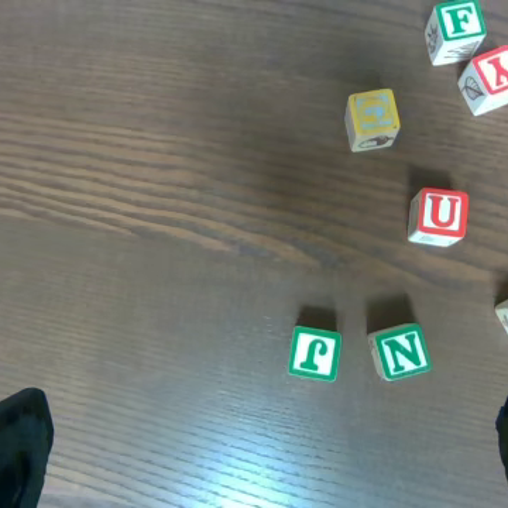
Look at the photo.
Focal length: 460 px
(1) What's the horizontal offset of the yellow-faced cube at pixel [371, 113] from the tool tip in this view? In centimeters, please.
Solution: About 6.9cm to the right.
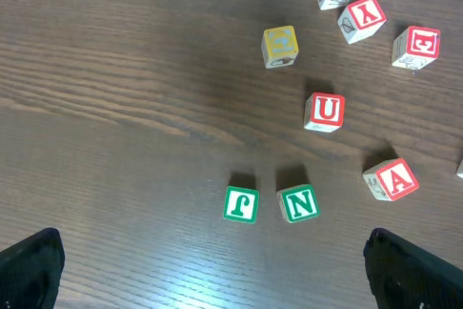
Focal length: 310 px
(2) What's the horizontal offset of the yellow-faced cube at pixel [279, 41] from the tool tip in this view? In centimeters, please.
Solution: About 7.0cm to the right.
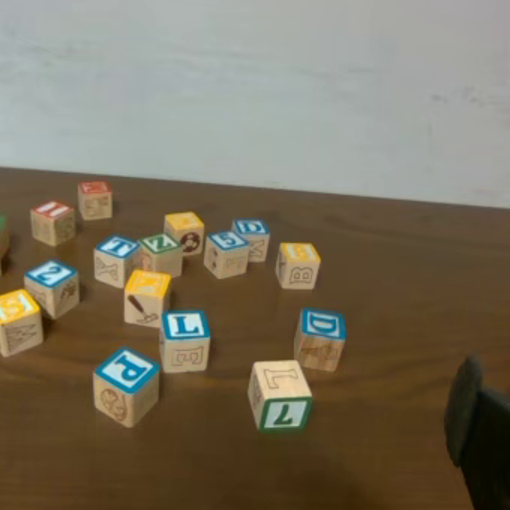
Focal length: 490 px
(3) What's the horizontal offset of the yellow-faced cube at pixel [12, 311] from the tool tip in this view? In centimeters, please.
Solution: About 12.8cm to the left.
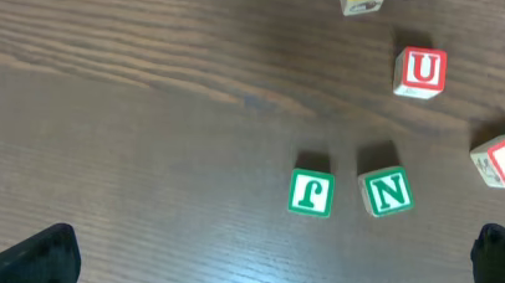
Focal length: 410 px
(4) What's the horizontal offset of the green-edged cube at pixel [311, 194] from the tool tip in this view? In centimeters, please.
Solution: About 2.9cm to the right.
